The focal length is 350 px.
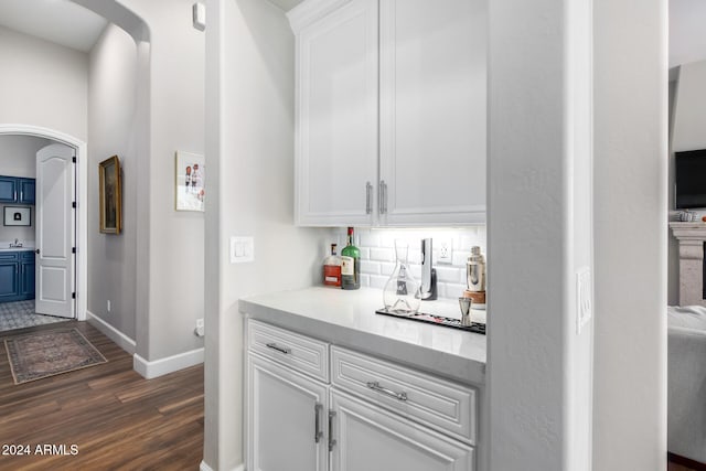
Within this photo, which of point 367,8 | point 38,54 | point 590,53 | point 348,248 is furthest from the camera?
point 38,54

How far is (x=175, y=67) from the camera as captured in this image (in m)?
3.16

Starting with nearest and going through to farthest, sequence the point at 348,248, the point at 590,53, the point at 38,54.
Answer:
the point at 590,53, the point at 348,248, the point at 38,54

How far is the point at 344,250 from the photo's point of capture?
6.81ft

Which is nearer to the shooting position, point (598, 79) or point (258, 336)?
point (598, 79)

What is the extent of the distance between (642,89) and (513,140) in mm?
568

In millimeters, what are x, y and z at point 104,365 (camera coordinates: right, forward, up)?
(-2318, 3301, -1213)

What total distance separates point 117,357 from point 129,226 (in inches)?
51.2

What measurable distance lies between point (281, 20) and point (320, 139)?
689 millimetres

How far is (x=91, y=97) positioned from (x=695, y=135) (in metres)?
8.05

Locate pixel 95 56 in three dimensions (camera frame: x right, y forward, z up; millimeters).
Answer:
(-3287, 4520, 2281)

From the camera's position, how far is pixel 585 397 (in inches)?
34.9

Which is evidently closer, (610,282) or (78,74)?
(610,282)

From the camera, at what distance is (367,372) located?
1.20 m

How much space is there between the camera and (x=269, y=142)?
1.86m

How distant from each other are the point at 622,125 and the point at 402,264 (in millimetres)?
1020

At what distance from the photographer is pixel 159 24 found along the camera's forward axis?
3.02m

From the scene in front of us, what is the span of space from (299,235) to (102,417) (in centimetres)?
191

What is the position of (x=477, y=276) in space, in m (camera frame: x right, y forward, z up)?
(0.52, 1.49, -0.17)

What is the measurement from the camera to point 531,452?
2.39ft

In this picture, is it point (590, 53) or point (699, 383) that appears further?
point (699, 383)

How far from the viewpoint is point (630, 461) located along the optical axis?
39.8 inches

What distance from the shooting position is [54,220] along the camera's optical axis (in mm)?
4941
